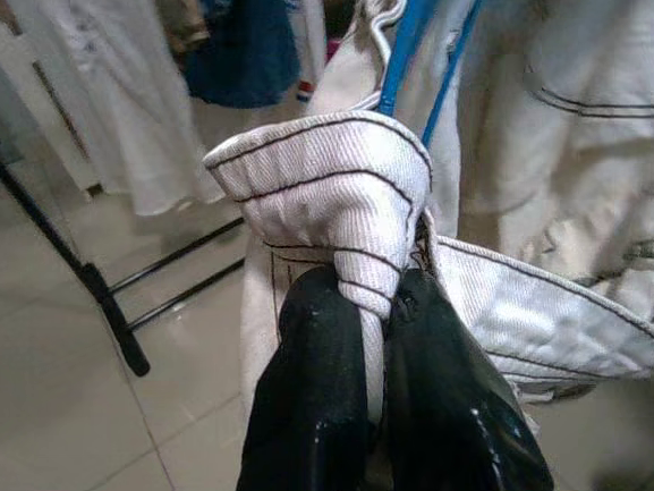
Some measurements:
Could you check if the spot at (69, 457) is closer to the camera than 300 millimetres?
nope

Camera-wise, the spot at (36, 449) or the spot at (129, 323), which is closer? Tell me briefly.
The spot at (36, 449) sits closer.

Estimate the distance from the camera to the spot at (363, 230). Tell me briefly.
Depth: 74 millimetres.

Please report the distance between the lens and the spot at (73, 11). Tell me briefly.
Estimated at 703 millimetres.

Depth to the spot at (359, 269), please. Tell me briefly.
72 millimetres, roughly.

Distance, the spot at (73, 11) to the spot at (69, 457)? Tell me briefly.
Straight line: 770 millimetres.

